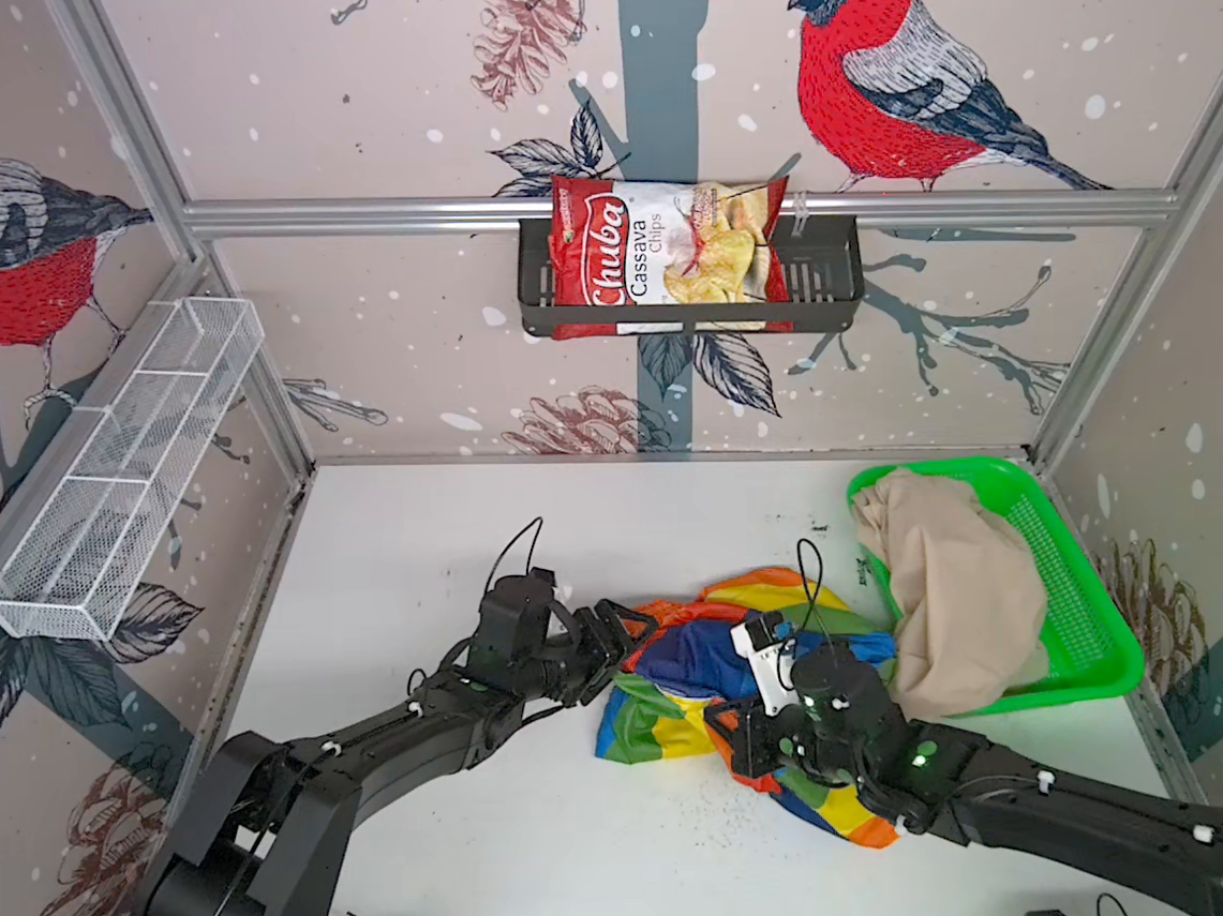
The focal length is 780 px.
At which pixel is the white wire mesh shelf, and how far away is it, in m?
(124, 459), 0.810 m
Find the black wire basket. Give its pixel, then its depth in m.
(820, 260), 0.980 m
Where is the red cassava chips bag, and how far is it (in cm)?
(657, 267), 91.1 cm
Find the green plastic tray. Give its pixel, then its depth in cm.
(1088, 650), 96.4 cm
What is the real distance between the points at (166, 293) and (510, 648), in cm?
64.0
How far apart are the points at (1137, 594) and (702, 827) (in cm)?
68.5
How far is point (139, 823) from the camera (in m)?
0.88
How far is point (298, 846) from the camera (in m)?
0.45
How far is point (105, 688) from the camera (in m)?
0.84
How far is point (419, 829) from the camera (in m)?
0.86
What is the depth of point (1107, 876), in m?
0.52
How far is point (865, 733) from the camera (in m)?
0.63
